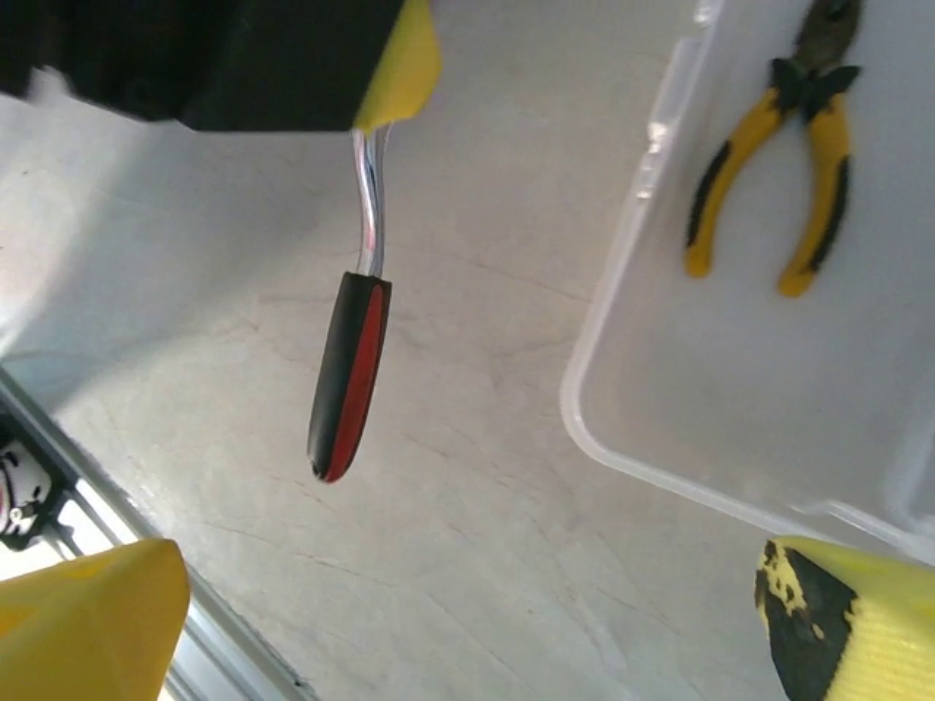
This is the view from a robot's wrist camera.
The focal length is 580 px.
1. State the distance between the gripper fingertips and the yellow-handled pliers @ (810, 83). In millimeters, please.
about 249 millimeters
